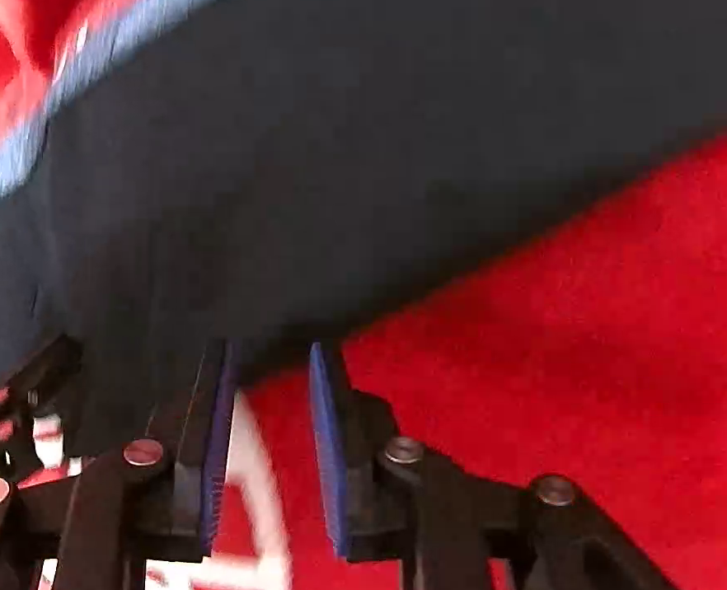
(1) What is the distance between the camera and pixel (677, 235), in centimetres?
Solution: 11.5
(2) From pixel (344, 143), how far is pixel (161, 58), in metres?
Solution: 0.113
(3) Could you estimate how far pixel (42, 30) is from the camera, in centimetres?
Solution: 27.0
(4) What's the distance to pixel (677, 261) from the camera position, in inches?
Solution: 4.5
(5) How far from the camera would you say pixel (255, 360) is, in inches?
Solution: 6.6
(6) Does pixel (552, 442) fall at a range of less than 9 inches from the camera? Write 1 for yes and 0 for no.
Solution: 1
